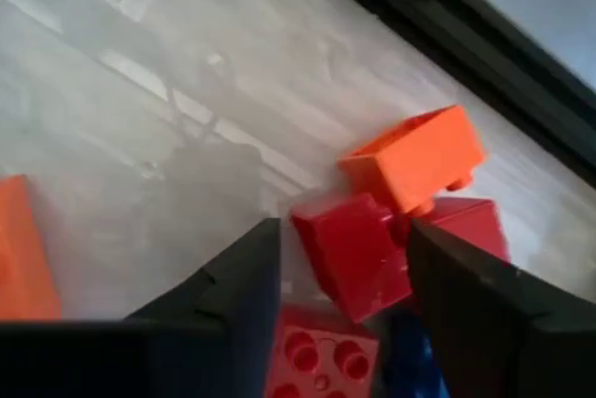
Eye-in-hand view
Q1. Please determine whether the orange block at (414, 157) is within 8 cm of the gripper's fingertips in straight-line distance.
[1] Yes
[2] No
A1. 1

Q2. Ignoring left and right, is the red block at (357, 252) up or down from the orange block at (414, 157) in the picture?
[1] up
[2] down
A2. 2

